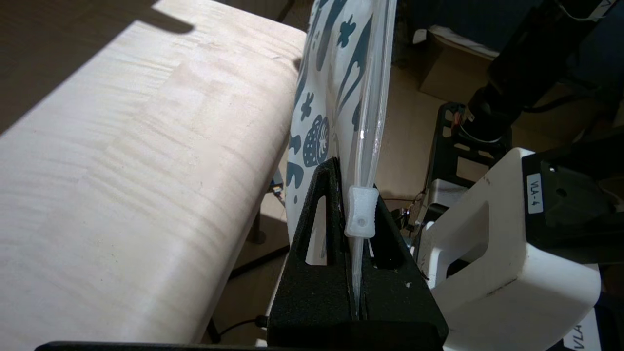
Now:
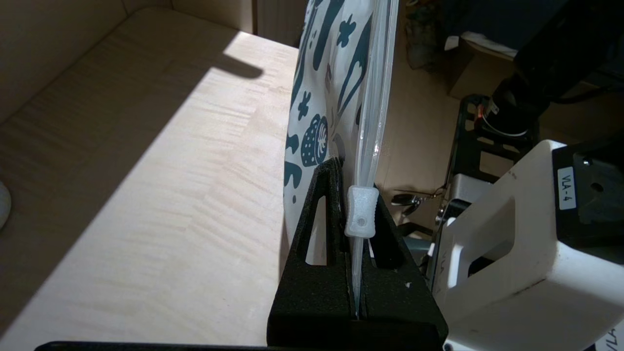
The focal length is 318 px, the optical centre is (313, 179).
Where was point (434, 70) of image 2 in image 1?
[405, 67]
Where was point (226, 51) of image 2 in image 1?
[155, 6]
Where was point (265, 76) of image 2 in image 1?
[196, 32]
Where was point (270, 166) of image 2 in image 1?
[188, 119]
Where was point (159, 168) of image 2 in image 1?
[57, 117]
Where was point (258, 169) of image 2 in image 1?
[173, 122]
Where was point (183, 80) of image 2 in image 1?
[100, 30]
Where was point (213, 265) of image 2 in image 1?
[105, 219]
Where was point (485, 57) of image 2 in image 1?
[453, 52]
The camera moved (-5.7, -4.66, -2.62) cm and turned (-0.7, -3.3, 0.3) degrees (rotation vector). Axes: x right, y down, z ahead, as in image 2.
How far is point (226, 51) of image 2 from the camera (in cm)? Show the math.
Same point in image 1: (155, 6)
Lens distortion: small
Corrected for the turn = (155, 6) rotated by (0.7, 3.3, -0.3) degrees = (175, 6)
Shift in x = 175 - 226 = -51 px
Pixels from centre = 175 - 313 = -138 px
Depth = (focal length · move right - pixels from centre · move ahead) / shift = (318 · (-5.7) - (-138) · (-2.62)) / (-51) = (-1812.6 - 361.56) / (-51) = -2174.16 / (-51) = 42.6 cm
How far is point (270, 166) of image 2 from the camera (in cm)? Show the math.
Same point in image 1: (188, 119)
Lens distortion: small
Corrected for the turn = (188, 119) rotated by (0.7, 3.3, -0.3) degrees = (208, 117)
Shift in x = 208 - 270 = -62 px
Pixels from centre = 208 - 313 = -105 px
Depth = (focal length · move right - pixels from centre · move ahead) / shift = (318 · (-5.7) - (-105) · (-2.62)) / (-62) = (-1812.6 - 275.1) / (-62) = -2087.7 / (-62) = 33.7 cm
